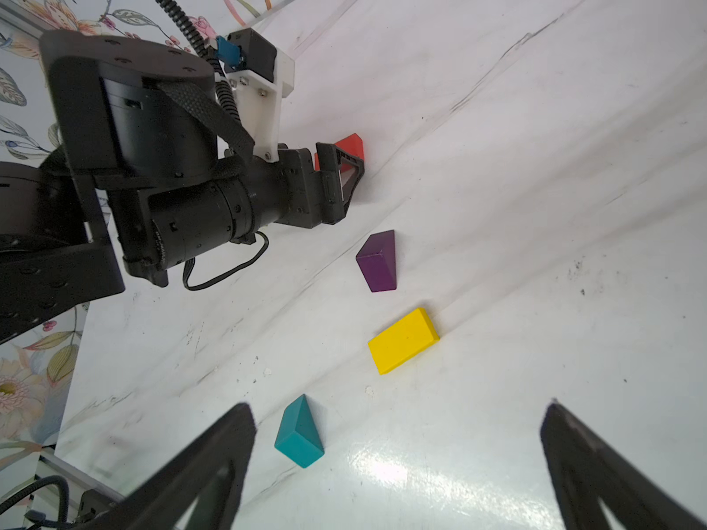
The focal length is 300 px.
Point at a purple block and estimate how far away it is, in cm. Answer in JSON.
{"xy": [375, 258], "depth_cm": 27.7}
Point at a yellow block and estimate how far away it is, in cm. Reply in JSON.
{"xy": [410, 335], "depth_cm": 26.0}
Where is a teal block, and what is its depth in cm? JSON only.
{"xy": [298, 444], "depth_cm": 28.2}
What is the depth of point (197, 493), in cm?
7.1
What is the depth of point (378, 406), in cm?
27.6
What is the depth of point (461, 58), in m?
0.311
